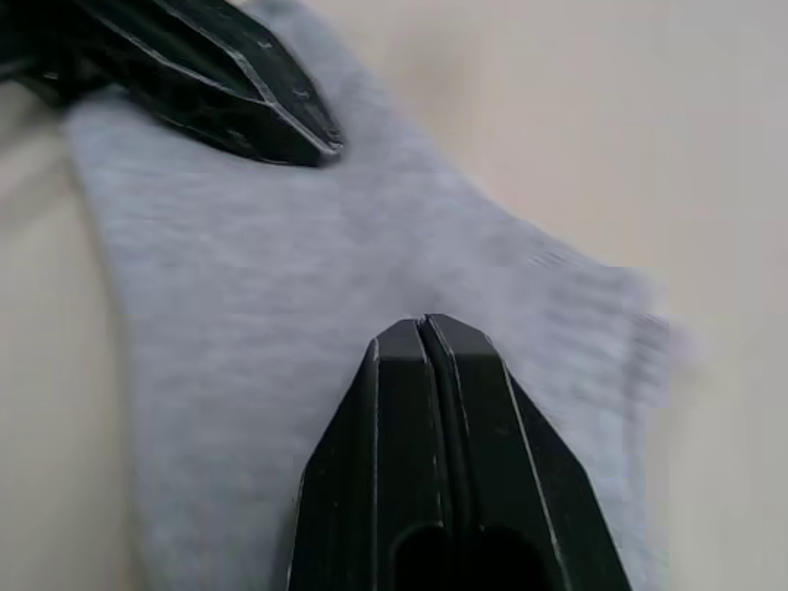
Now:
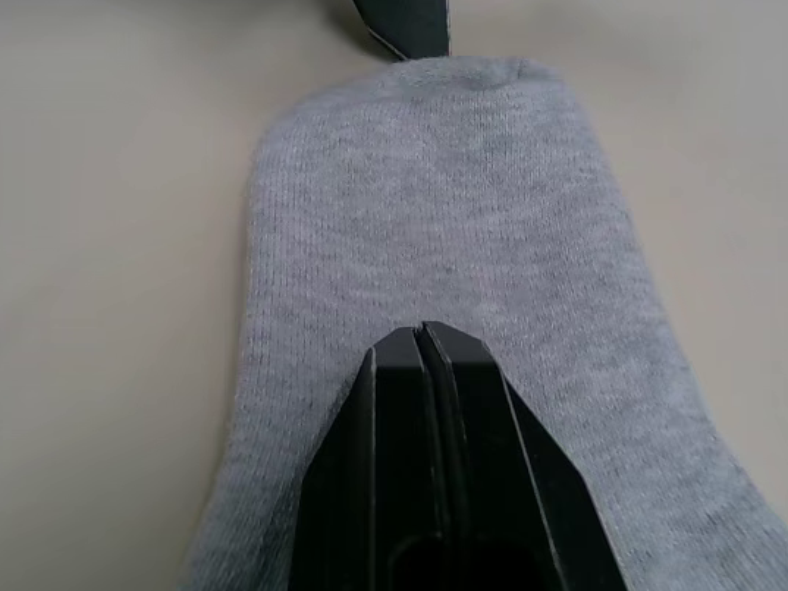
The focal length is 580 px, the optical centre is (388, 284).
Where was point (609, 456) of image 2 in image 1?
[473, 245]
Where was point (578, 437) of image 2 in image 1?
[447, 242]
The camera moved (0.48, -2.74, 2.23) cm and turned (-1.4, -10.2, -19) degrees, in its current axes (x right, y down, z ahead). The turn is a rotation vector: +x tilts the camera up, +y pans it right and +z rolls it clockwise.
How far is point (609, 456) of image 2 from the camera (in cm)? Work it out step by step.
Same point in image 1: (473, 245)
Lens distortion: small
With the camera's turn undone = (473, 245) rotated by (1.4, 10.2, 19) degrees = (592, 278)
Parallax in y = 278 - 456 = -178 px
Pixels from centre = 278 - 284 = -6 px
Depth = (focal length * move down - pixels from centre * move ahead) / parallax = (580 * (-2.74) - (-6) * 2.23) / (-178) = (-1589.2 - (-13.38)) / (-178) = -1575.82 / (-178) = 8.9 cm
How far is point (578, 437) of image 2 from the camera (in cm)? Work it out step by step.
Same point in image 1: (447, 242)
Lens distortion: small
With the camera's turn undone = (447, 242) rotated by (1.4, 10.2, 19) degrees = (566, 266)
Parallax in y = 266 - 437 = -171 px
Pixels from centre = 266 - 284 = -18 px
Depth = (focal length * move down - pixels from centre * move ahead) / parallax = (580 * (-2.74) - (-18) * 2.23) / (-171) = (-1589.2 - (-40.14)) / (-171) = -1549.06 / (-171) = 9.1 cm
